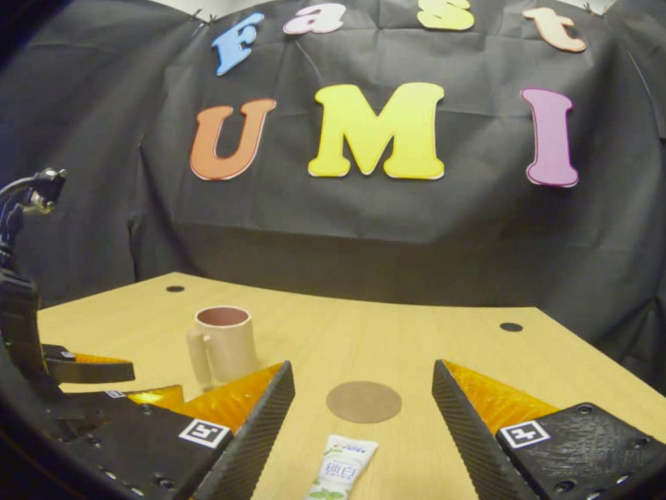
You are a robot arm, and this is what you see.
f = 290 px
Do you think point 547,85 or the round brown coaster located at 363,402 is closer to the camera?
The round brown coaster located at 363,402.

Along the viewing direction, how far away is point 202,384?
Roughly 31.6cm.

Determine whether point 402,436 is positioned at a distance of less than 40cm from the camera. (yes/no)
Yes.

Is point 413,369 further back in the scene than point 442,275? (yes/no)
No.

